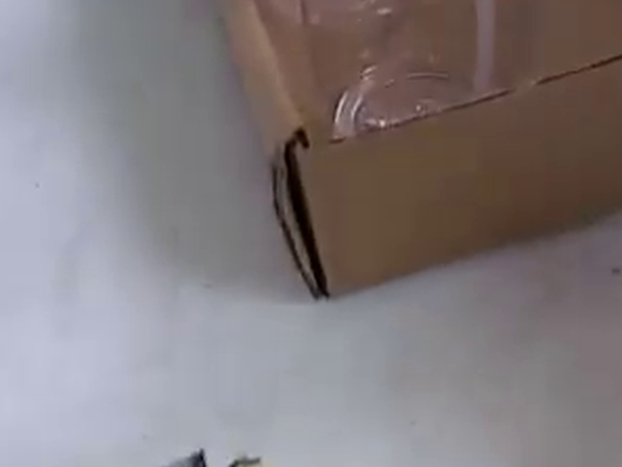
From this vantage point, how far off is pixel (560, 447)?
approximately 16.8 cm
How far away from the viewer does pixel (197, 442) sit?
approximately 17.7 cm
what depth is pixel (141, 310) at
approximately 19.5 cm
From where the camera stands, is pixel (489, 97) or pixel (354, 9) closer?
pixel (489, 97)
Which is nearer to us in this shot, pixel (246, 225) or pixel (445, 386)?
pixel (445, 386)
How far apart are pixel (489, 97) and pixel (354, 9) in real space, point to point?
approximately 8.3 cm
